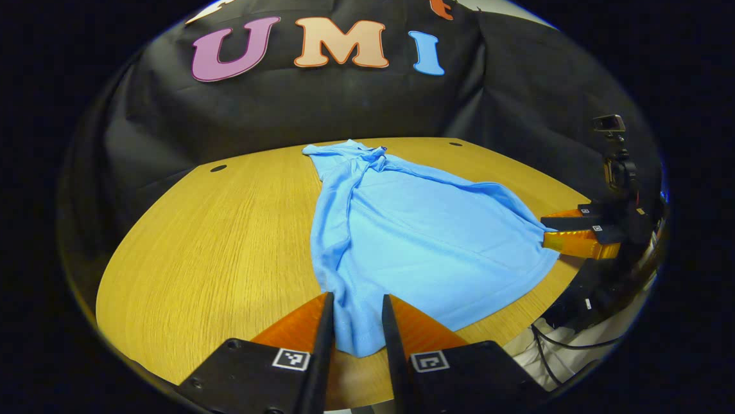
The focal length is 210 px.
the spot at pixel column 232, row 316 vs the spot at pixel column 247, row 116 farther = The spot at pixel column 247, row 116.
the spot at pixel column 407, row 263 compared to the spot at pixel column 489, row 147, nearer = The spot at pixel column 407, row 263.
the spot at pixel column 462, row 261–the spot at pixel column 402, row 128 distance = 0.722 m.
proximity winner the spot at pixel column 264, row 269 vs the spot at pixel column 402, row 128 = The spot at pixel column 264, row 269.
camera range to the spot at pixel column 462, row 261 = 0.182 m.
